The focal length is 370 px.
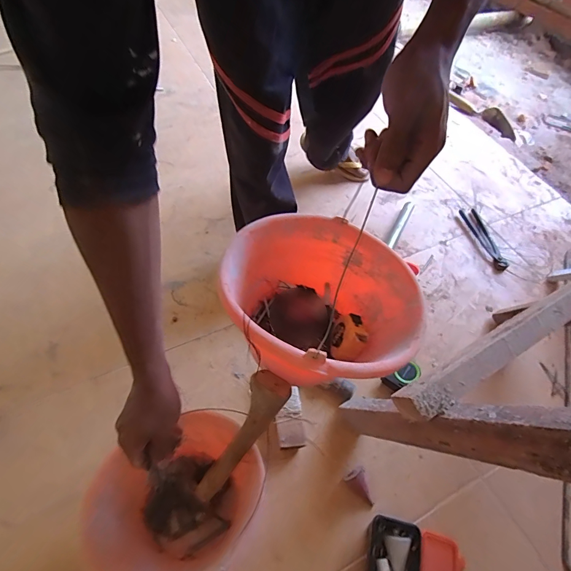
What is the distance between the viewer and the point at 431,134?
27.9 cm

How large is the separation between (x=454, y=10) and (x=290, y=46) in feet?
0.873

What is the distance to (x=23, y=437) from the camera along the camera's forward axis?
0.656 m

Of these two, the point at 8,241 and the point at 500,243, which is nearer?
the point at 8,241

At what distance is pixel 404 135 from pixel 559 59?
2098mm

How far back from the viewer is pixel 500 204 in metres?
1.104

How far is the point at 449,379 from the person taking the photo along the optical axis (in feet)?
1.594

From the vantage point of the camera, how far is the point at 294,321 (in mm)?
584

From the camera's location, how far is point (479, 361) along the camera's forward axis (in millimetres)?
501

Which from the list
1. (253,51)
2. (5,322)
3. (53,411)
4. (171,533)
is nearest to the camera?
(253,51)

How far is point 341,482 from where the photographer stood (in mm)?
678

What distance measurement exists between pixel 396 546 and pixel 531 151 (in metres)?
1.389

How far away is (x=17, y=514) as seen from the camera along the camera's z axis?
1.950ft

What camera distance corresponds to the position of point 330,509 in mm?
654

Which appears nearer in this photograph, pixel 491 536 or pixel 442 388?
pixel 442 388

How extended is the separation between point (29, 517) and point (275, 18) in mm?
826

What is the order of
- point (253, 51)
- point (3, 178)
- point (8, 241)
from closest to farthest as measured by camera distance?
point (253, 51) < point (8, 241) < point (3, 178)

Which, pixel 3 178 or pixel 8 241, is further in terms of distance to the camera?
pixel 3 178

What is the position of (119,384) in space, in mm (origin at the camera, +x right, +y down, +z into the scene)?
(-333, 198, 736)

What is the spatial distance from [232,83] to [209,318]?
0.529 m

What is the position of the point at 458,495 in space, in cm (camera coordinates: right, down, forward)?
(32.3, 39.2, 68.5)

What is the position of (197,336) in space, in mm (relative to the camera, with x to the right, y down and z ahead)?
(-201, 117, 837)

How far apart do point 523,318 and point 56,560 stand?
2.668 ft
